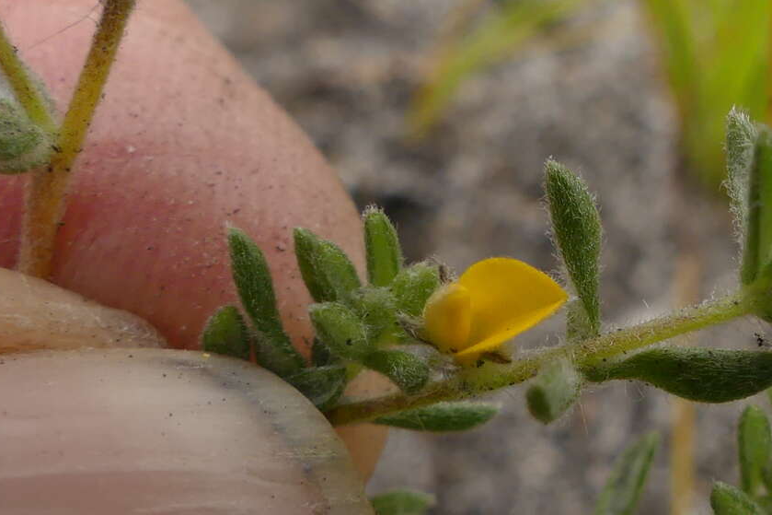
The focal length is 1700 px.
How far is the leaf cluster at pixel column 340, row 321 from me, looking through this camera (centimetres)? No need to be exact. 5 cm
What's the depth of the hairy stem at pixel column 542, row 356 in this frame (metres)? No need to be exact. 0.05 m
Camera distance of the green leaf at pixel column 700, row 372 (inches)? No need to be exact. 2 in
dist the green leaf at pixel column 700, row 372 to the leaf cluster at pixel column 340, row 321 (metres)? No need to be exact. 0.01 m
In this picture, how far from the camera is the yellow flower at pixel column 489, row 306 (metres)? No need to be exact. 0.05 m
